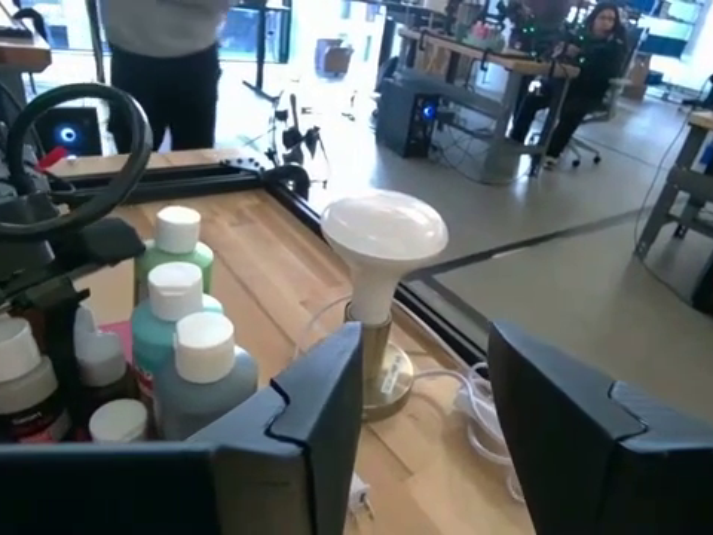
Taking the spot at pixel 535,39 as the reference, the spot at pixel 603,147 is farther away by 131 centimetres.
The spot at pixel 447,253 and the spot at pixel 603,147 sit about 316 centimetres from each other.
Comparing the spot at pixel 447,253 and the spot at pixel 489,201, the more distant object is the spot at pixel 489,201.
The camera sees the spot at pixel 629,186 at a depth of 385 centimetres.
